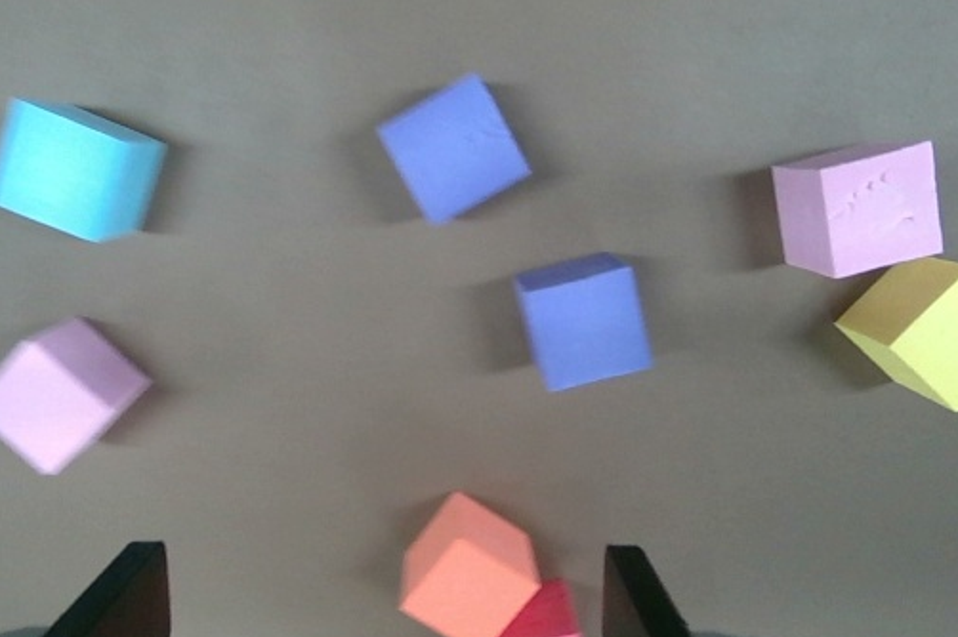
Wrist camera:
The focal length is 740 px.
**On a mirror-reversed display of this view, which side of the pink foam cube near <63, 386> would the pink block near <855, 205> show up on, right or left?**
left

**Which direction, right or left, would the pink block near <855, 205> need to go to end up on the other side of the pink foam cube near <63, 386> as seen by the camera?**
left

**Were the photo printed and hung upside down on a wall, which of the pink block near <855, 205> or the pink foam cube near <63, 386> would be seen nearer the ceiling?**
the pink foam cube

